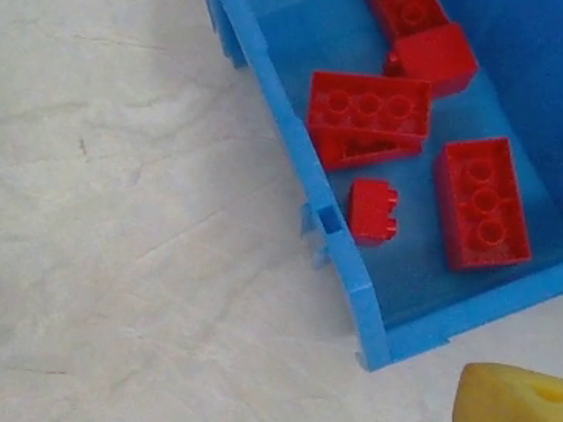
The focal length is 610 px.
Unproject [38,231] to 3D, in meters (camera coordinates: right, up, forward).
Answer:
(-0.154, -0.013, 0.375)

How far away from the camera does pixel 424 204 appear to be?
37.3 cm

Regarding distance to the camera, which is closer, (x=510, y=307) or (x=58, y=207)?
(x=510, y=307)

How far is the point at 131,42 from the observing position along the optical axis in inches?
15.70

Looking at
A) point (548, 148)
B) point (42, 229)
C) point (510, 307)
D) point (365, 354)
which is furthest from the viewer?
point (42, 229)

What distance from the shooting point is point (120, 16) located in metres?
0.40

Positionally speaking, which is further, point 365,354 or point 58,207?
point 58,207

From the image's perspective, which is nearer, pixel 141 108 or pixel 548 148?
pixel 548 148

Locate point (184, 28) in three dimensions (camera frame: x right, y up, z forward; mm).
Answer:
(-65, 123, 400)

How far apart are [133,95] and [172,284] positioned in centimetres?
12.6

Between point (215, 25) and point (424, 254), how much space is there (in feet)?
0.61

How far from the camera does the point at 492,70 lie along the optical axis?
37.6cm

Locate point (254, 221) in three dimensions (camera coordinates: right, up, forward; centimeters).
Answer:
(-1.7, -0.6, 37.5)

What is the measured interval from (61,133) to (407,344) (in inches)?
9.73

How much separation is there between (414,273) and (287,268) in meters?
0.07

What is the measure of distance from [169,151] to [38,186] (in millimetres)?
88

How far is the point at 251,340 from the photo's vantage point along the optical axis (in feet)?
1.19

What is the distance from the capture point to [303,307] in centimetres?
36.5

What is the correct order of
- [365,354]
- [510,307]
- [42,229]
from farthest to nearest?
[42,229], [510,307], [365,354]

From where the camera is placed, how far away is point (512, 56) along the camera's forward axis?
348 millimetres

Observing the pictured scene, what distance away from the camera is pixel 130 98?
0.39 m

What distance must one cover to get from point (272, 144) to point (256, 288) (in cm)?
9.0

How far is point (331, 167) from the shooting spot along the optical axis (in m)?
0.36
